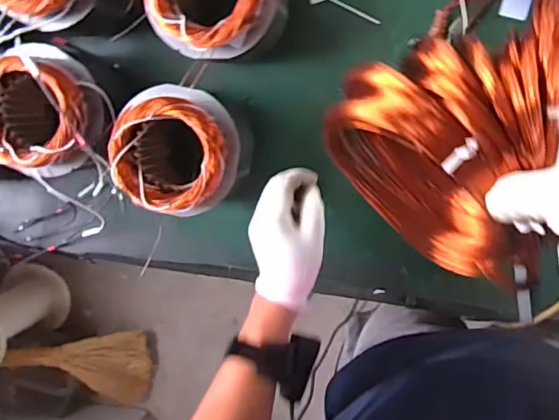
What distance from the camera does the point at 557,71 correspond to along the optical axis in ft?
0.887

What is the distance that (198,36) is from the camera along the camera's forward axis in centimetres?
55.2

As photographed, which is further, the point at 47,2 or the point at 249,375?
the point at 47,2

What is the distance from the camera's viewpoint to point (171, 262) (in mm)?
721

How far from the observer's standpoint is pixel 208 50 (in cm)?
55.1

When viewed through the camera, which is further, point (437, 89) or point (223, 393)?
point (223, 393)

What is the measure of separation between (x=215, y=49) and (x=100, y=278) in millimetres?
1177

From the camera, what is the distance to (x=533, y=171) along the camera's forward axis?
0.287m

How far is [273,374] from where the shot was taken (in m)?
0.535

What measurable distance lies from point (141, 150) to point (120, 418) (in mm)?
1285

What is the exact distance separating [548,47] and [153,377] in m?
1.616

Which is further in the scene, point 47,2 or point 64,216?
point 64,216

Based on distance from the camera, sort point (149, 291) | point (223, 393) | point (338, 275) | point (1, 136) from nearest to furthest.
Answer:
point (223, 393) < point (1, 136) < point (338, 275) < point (149, 291)

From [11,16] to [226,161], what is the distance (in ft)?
0.979

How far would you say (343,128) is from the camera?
38.7cm

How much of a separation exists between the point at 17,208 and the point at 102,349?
94.8 cm

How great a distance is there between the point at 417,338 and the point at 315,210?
8.96 inches

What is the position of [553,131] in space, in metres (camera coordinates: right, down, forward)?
(0.161, -0.046, 0.281)

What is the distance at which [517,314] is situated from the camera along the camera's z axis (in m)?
0.645

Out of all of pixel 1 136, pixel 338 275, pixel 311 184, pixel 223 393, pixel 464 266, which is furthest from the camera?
pixel 338 275

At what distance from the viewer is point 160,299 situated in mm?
1633

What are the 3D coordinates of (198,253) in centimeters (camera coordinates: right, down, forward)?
(-11.0, 5.9, 73.2)

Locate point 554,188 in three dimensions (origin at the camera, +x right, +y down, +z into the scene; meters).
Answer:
(0.160, -0.012, 0.279)
